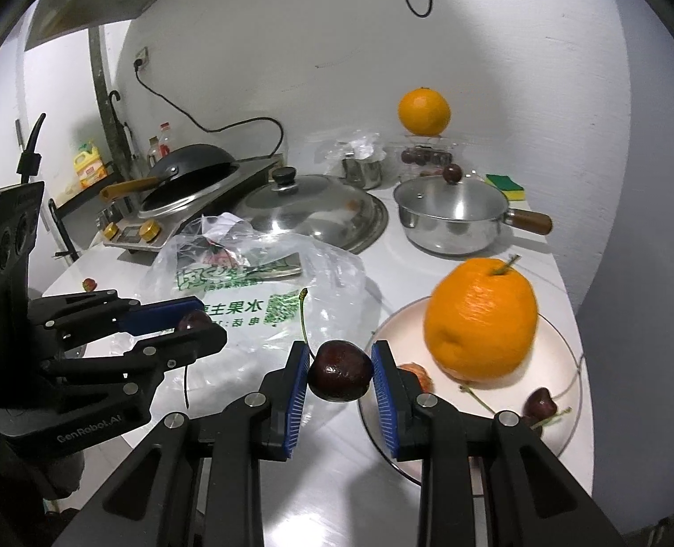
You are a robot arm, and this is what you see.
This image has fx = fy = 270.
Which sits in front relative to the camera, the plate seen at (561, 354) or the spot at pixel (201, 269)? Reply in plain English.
The plate seen at (561, 354) sits closer.
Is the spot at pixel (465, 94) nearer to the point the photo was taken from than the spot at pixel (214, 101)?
yes
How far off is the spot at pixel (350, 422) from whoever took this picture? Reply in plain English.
It's about 195 millimetres away.
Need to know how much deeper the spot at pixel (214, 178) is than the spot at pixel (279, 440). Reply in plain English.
492 millimetres behind.
